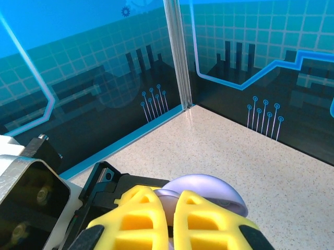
Input: Estimate the distance between the camera and the domed lid at (211,192).
A. 0.04 m
B. 0.02 m
C. 0.06 m
D. 0.10 m
Output: D. 0.10 m
Input: Tell me how far into the scene the spot at pixel (6,78) sits, measured from the camera.
A. 0.80 m
B. 0.54 m
Output: B. 0.54 m
Input: Does the spot at pixel (137,60) lie farther from the camera than the spot at pixel (212,161)?
A. Yes
B. No
Output: A. Yes
Input: What's the camera's distance to the spot at pixel (36,12)?
A. 0.27 m
B. 1.05 m
C. 2.09 m
D. 0.53 m
Output: D. 0.53 m
Input: In this photo, does the spot at pixel (13,167) lie less than 0.2 m from the point the shot was taken from?
A. Yes
B. No
Output: A. Yes
Input: From where the camera stands, is the spot at pixel (253,59) or the spot at pixel (53,236) closer?
A. the spot at pixel (53,236)
B. the spot at pixel (253,59)
Output: A. the spot at pixel (53,236)
